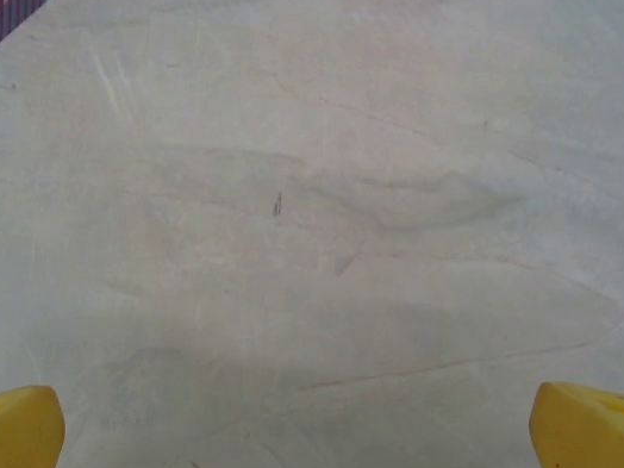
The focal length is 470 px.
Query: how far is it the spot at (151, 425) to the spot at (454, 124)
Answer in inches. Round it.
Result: I'd say 8 in.
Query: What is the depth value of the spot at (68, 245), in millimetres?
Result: The spot at (68, 245) sits about 193 mm away.
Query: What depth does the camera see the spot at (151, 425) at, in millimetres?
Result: The spot at (151, 425) sits about 146 mm away.
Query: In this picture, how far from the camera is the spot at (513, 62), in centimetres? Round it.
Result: 27 cm from the camera.
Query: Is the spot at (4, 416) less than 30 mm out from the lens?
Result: No.
